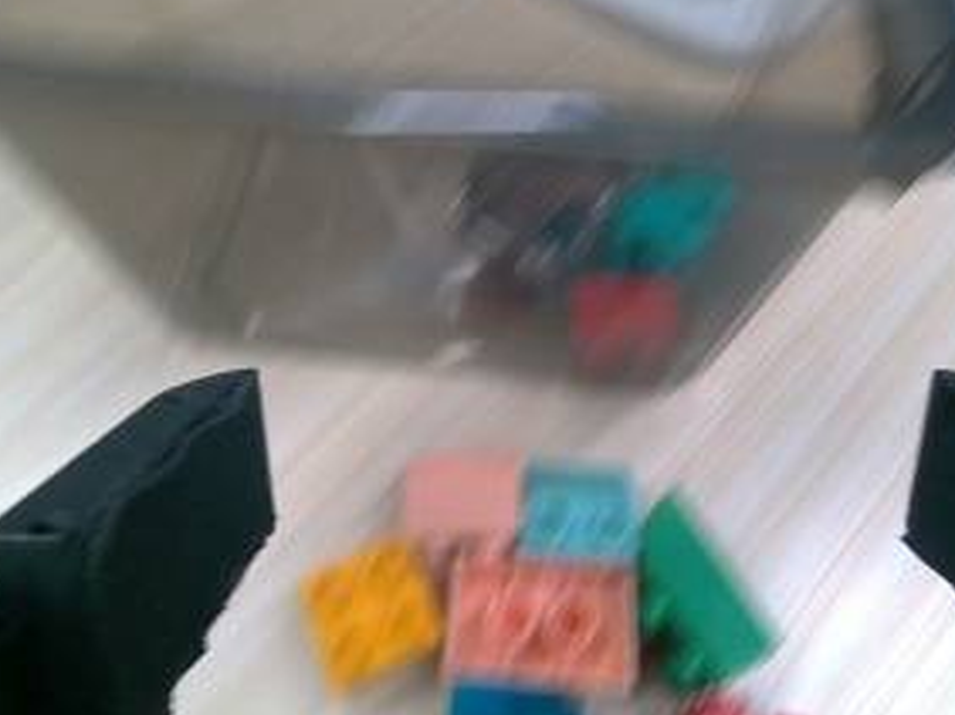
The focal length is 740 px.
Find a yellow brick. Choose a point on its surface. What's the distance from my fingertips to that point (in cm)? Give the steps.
Where the fingertips would meet: at (590, 415), depth ≈ 11.4 cm
Yellow brick: at (377, 615), depth ≈ 19.5 cm
Forward = object depth - fingertip depth = 19.5 - 11.4 = 8.1 cm
Right of the fingertips ≈ -4.9 cm
Down from the fingertips ≈ 5.8 cm
Total distance = √(forward² + right² + down²) = √(8.1² + (-4.9)² + 5.8²) = 11.1 cm
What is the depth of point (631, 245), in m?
0.177
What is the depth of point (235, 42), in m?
0.312
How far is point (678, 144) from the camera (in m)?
0.132
